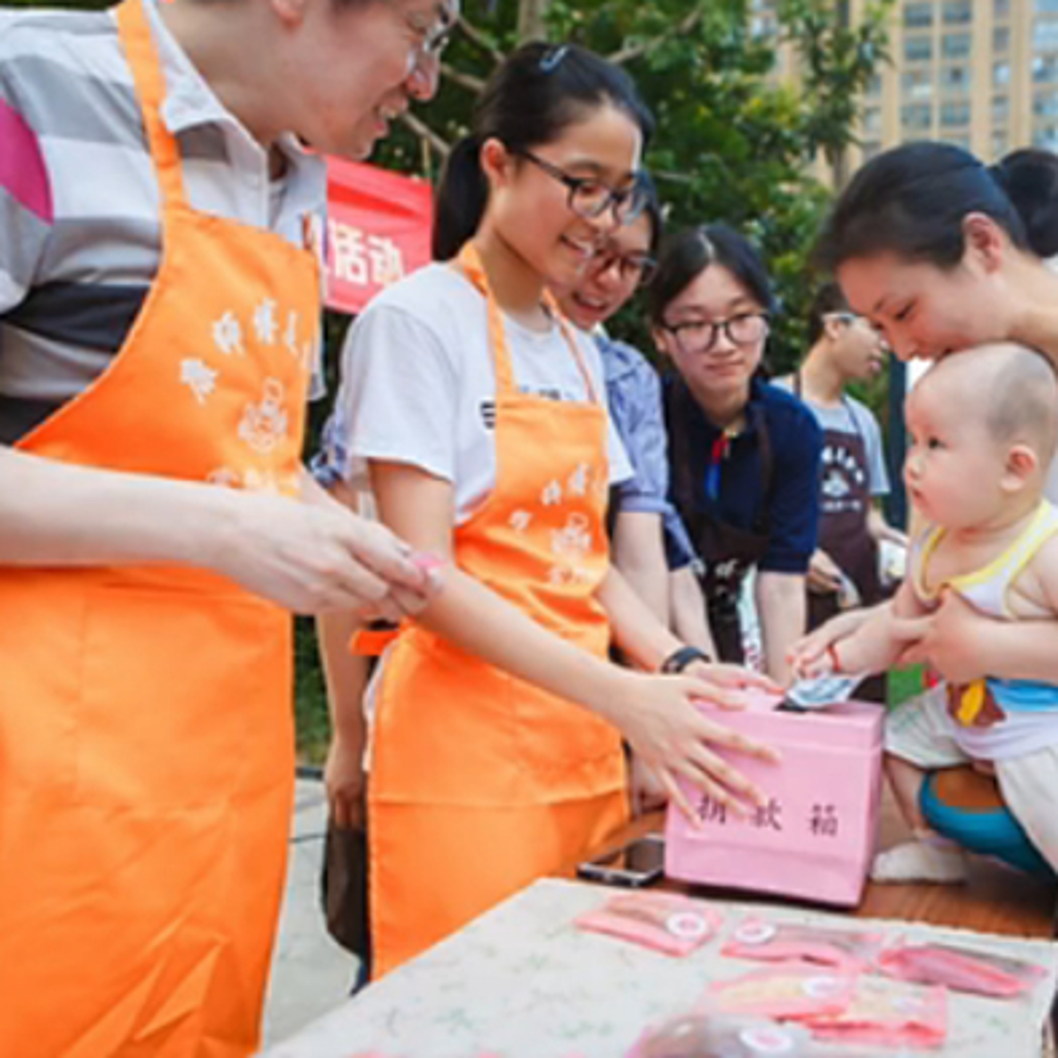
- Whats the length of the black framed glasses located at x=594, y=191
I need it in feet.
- 0.5 feet
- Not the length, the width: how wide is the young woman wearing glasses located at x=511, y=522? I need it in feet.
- 1.2 feet
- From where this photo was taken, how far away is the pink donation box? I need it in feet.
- 4.6 feet
